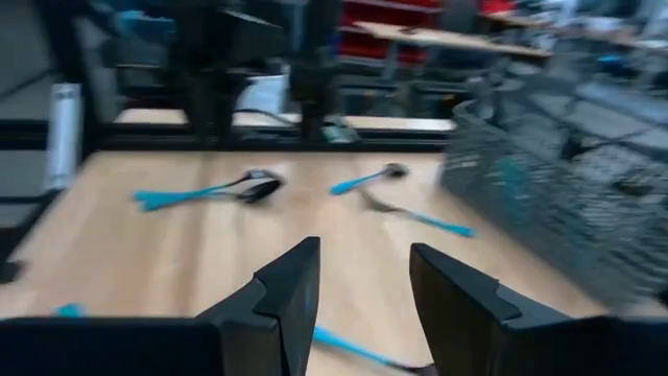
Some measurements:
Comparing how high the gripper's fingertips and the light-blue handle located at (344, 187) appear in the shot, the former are lower.
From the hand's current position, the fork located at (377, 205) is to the right.
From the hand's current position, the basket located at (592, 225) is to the right.
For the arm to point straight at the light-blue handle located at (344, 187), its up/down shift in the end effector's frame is 5 in down.
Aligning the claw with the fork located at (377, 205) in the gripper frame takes 2 in right and 6 in down.
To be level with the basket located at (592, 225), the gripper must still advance 10 in.
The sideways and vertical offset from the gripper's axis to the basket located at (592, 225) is 11 in right and 5 in down.
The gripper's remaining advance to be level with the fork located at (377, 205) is 15 in.
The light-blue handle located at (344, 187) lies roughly 17 in from the fingertips.
